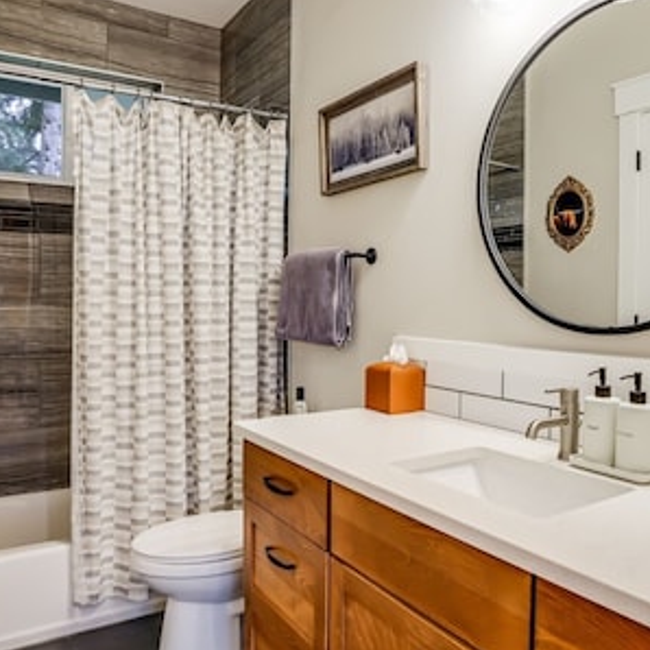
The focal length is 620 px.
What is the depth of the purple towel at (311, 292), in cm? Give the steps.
Edges: (315, 250), (315, 344)
True span ≈ 33.6 cm
Span in pixels = 344 - 250 = 94 px
Depth = focal length · true span / span in pixels = 620 · 33.6 / 94 = 221.6 cm
